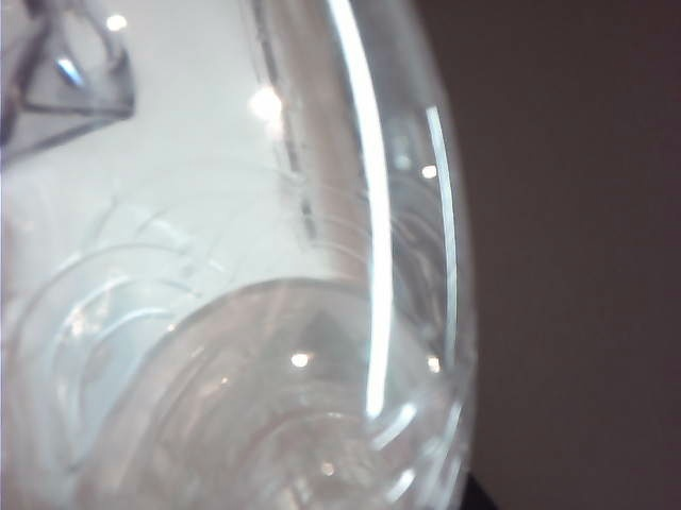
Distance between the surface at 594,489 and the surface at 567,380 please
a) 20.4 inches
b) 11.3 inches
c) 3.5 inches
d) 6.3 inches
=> c) 3.5 inches
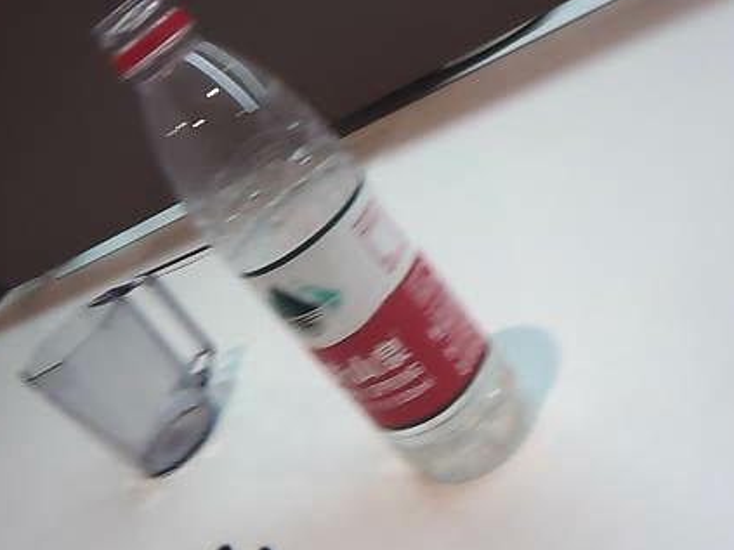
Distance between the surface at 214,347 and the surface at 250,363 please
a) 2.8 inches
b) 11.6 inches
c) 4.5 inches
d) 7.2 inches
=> a) 2.8 inches
